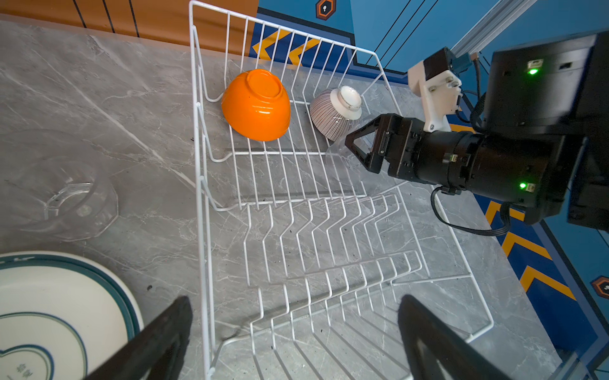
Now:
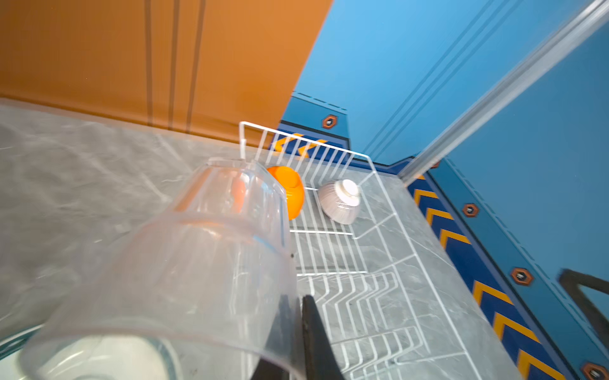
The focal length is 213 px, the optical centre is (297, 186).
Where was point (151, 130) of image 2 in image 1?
[84, 31]
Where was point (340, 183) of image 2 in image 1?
[337, 92]
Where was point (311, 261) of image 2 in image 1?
[300, 186]
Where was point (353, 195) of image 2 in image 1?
[353, 106]
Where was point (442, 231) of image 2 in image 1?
hidden
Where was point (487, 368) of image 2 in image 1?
[489, 284]
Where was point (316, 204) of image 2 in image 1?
[309, 122]
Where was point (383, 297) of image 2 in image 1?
[382, 221]
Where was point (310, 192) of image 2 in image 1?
[302, 107]
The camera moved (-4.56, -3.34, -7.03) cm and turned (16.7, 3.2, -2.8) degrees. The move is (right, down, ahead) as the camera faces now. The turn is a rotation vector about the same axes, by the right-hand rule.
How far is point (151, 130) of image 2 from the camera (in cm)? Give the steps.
In image 1: (84, 31)
Lens distortion: small, but non-square pixels can throw off triangulation
Depth ≈ 44.2 cm
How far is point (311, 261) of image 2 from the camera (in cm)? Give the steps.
In image 1: (300, 186)
Lens distortion: small
Without the rotation = (300, 186) rotated by (-16.7, -3.2, 2.8) degrees = (286, 250)
Disparity in x = 286 - 311 = -25 px
Pixels from centre = 286 - 297 = -11 px
Depth = (focal length · move right - pixels from centre · move ahead) / disparity = (213 · (-4.56) - (-11) · (-7.03)) / (-25) = (-971.28 - 77.33) / (-25) = -1048.61 / (-25) = 41.9 cm
